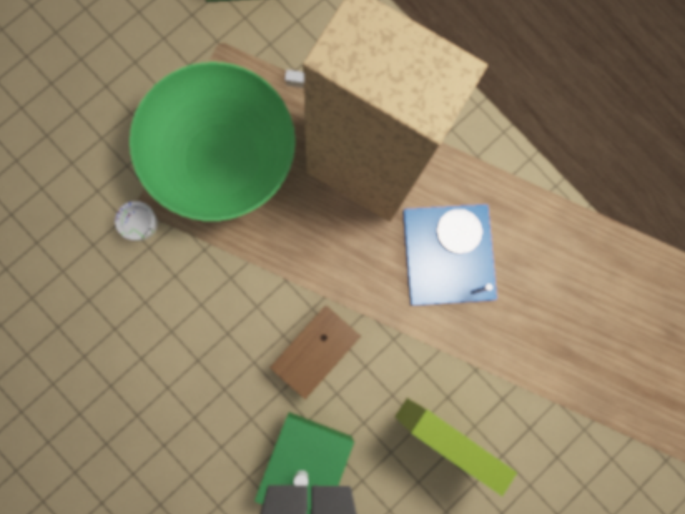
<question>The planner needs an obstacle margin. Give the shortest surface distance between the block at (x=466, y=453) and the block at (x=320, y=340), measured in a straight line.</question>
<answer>3 inches</answer>
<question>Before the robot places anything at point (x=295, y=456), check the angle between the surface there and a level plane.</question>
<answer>0°</answer>
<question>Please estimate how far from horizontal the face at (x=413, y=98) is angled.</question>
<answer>0°</answer>
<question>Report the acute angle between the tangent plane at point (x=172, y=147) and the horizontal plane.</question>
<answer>43°</answer>
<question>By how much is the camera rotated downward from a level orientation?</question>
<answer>79°</answer>
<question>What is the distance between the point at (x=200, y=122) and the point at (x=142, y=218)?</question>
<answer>5 inches</answer>
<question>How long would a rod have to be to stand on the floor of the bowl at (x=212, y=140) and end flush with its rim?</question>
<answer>2 inches</answer>
